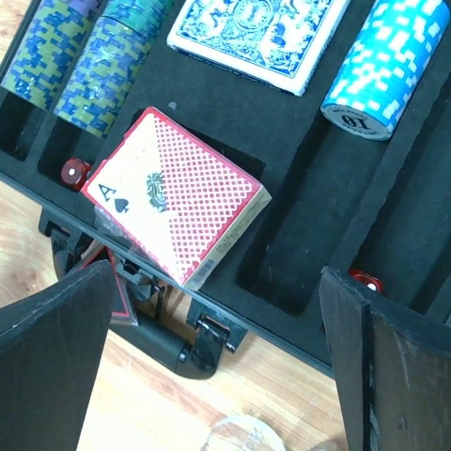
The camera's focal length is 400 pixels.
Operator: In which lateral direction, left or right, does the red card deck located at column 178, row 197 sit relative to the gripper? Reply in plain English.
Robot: Horizontally, the red card deck located at column 178, row 197 is offset from the gripper to the left.
